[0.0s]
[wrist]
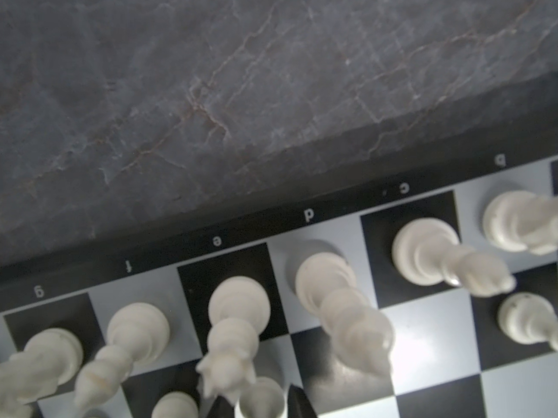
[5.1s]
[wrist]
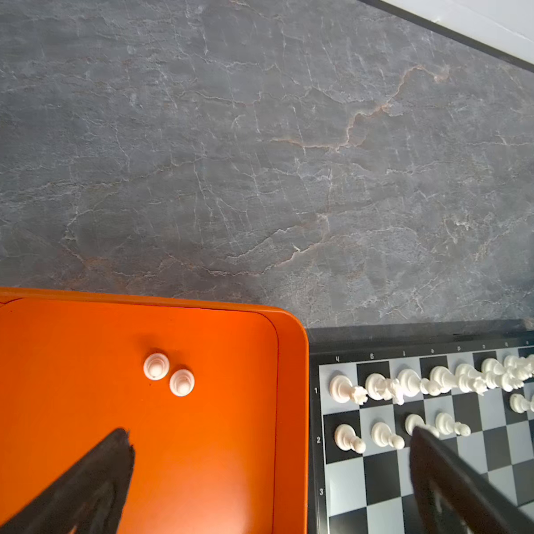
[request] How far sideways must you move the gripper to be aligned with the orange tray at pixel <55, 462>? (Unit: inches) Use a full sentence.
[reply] The side offset from the fingertips to the orange tray at pixel <55, 462> works out to 4.9 in to the left.
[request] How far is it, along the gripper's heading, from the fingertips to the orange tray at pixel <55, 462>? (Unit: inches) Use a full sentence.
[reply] The remaining forward travel before the fingers are even with the orange tray at pixel <55, 462> is 1.9 in.
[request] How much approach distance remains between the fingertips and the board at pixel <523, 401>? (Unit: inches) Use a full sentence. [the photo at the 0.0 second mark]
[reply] Moving straight along its axis, the tool tip reaches the level of the board at pixel <523, 401> after 0.2 in.
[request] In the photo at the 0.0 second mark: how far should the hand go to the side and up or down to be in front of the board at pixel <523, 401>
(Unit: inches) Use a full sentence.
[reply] To point right at the board at pixel <523, 401>, I need to shift 3.8 in to the right and 0.4 in down.
